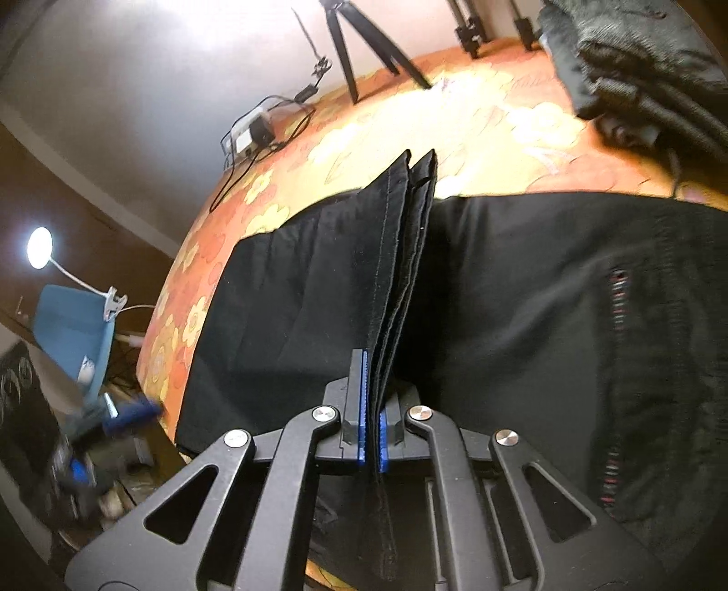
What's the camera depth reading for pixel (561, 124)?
approximately 14.8cm
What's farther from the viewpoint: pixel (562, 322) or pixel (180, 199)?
pixel (180, 199)
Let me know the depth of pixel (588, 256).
approximately 9.9cm
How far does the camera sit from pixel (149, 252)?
approximately 155.3cm
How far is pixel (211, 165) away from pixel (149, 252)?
approximately 134.2cm
